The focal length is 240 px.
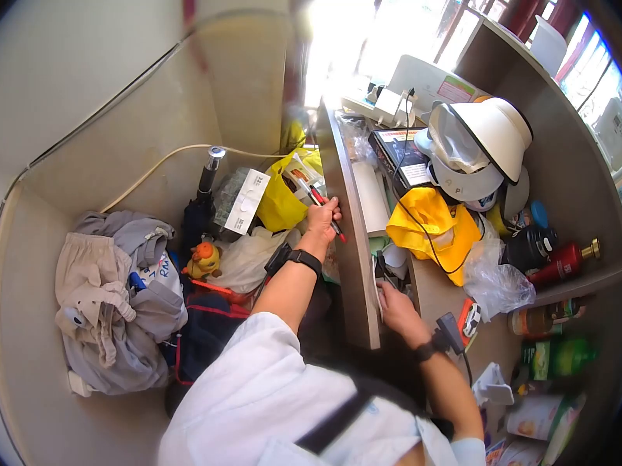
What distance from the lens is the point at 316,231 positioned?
0.450 m

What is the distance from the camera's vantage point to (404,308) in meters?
0.374

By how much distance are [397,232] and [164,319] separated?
18.85 inches

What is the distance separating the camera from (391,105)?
0.494 meters

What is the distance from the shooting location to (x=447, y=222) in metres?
0.435

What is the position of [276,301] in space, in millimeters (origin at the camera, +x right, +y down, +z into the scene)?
(-51, 103, 349)

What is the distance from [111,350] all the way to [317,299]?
2.525 feet

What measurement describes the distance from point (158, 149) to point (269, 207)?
15.38 inches

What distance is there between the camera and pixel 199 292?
748 mm

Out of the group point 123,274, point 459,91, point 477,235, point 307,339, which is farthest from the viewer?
point 307,339

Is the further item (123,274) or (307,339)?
(307,339)

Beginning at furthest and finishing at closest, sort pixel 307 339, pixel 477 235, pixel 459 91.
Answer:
pixel 307 339 > pixel 459 91 > pixel 477 235

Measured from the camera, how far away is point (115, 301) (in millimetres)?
280

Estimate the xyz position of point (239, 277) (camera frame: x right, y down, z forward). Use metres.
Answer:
(-0.259, 0.164, 0.833)

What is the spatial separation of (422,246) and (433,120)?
0.903 feet

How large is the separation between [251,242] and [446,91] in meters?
0.781

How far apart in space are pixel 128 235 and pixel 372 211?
0.527 meters

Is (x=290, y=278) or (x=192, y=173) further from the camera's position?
(x=192, y=173)

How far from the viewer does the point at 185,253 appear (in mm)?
750

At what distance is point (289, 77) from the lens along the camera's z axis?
58.6cm

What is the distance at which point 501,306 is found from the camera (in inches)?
13.02

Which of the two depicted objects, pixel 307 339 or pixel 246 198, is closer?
pixel 246 198

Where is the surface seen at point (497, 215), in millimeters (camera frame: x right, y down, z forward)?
(470, -47, 465)
